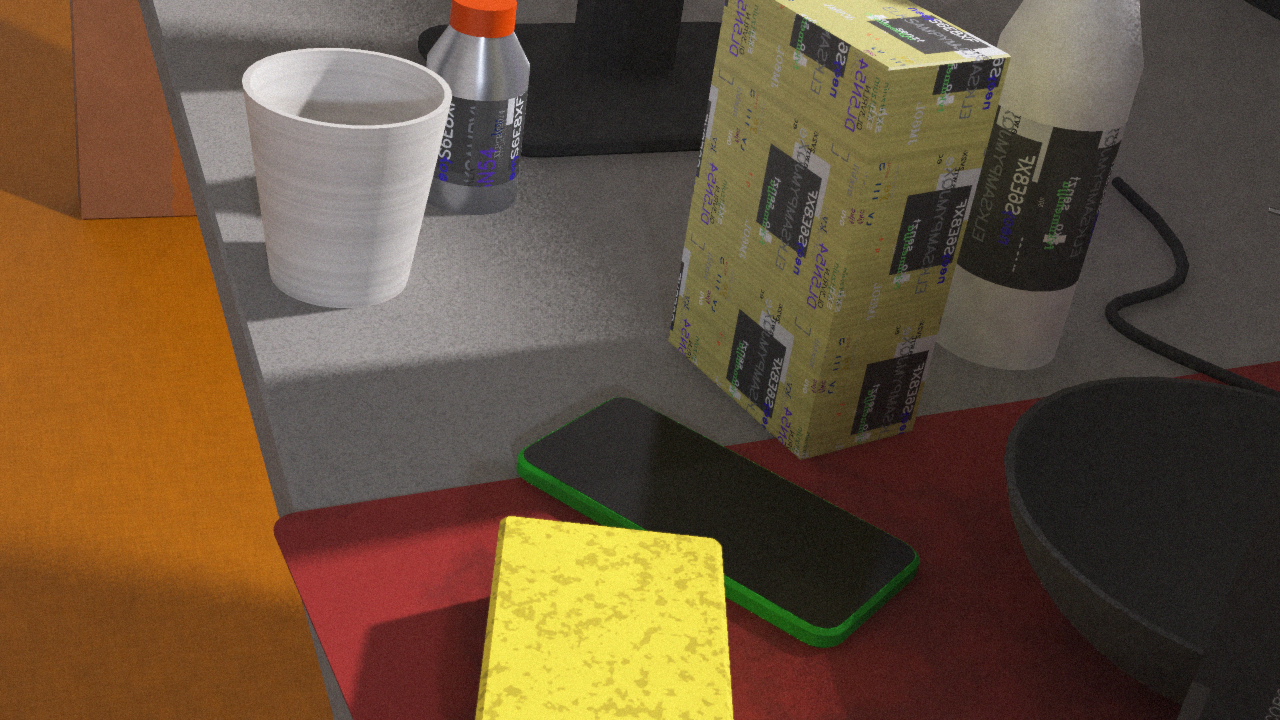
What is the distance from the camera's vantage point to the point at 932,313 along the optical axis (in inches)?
25.18

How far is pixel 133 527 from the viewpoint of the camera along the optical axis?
6.183ft

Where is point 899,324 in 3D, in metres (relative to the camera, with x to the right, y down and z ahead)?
(0.100, -0.014, 0.632)

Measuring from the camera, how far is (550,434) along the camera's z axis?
62.0 cm

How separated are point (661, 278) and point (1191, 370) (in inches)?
9.68

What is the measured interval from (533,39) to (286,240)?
13.24 inches

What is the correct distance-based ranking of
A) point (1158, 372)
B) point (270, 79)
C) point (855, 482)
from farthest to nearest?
point (1158, 372), point (270, 79), point (855, 482)

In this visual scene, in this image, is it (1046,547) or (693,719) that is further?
(1046,547)

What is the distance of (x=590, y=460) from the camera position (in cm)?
60.8

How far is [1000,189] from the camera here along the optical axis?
2.275 feet

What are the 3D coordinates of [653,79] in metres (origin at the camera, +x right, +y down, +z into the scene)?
(0.008, -0.161, 0.946)

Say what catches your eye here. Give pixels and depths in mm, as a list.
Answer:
- bottle [480, 108]: 761 mm
- phone [729, 501]: 598 mm

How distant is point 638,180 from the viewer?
84.9cm

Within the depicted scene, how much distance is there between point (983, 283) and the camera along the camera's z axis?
714 mm

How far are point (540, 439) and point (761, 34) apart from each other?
0.17 meters

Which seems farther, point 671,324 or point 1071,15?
point 671,324

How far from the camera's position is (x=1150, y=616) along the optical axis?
580 millimetres

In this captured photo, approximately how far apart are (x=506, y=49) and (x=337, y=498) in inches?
10.41
